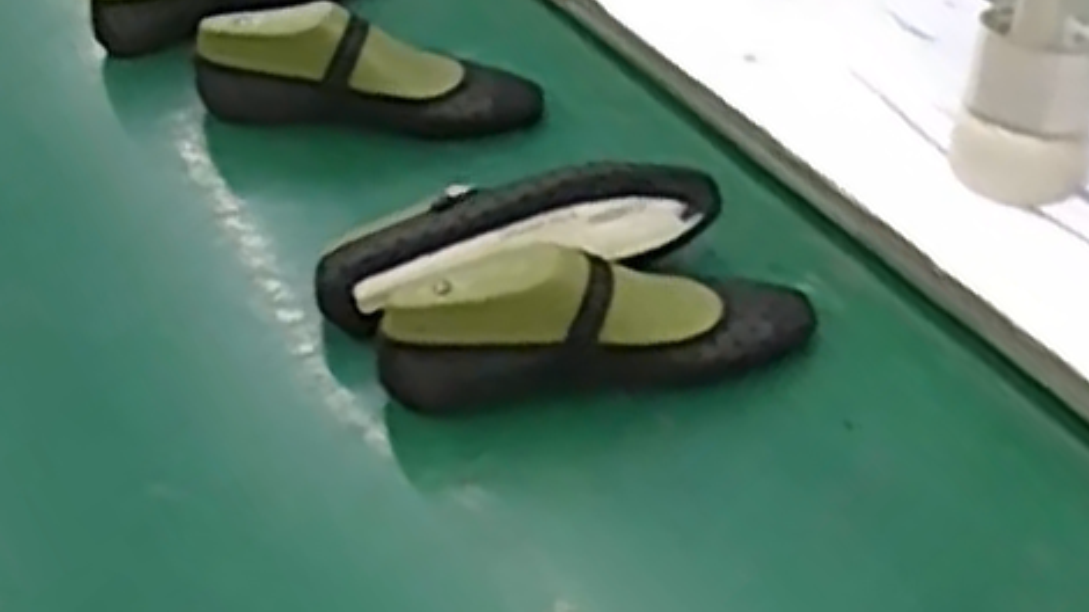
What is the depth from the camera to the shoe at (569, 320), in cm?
104.2
